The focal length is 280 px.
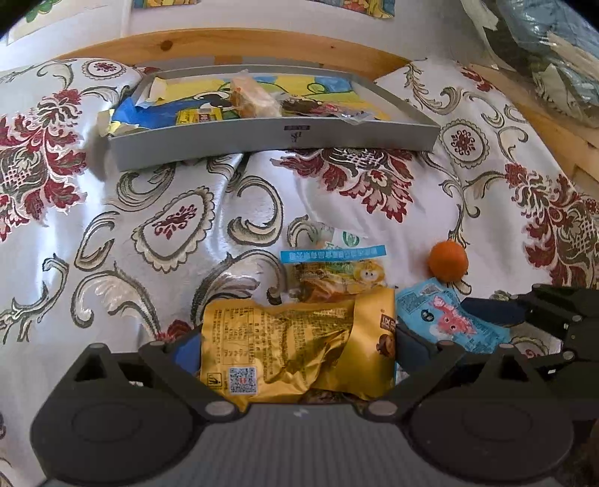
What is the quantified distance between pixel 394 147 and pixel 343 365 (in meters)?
0.248

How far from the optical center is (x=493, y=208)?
25.0 centimetres

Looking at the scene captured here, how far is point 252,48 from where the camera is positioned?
0.352 metres

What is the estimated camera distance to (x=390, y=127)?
0.249 metres

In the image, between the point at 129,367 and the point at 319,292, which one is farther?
the point at 319,292

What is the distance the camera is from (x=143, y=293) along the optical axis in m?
0.152

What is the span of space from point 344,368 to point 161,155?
0.711ft

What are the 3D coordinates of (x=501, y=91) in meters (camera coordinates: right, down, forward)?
(0.307, -0.260, 0.285)

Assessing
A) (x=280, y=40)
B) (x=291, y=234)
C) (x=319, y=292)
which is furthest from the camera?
(x=280, y=40)

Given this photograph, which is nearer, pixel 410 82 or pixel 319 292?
pixel 319 292

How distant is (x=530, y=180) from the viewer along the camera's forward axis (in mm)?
229

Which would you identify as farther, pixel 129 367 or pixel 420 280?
pixel 420 280

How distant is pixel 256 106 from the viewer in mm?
223

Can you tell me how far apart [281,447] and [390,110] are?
0.417 metres

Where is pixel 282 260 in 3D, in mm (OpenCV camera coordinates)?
(-12, 0, 171)

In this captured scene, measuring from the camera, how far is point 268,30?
33.8cm

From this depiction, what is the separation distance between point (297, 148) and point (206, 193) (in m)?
0.103

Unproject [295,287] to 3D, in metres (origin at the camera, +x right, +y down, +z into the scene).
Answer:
(-0.004, 0.017, 0.179)

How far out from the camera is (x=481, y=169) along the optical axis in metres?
0.273

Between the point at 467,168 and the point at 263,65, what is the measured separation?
0.347m

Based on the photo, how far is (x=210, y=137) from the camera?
0.686 feet

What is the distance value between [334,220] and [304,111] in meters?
0.127

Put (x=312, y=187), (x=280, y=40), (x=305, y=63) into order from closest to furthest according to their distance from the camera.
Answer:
(x=312, y=187), (x=280, y=40), (x=305, y=63)
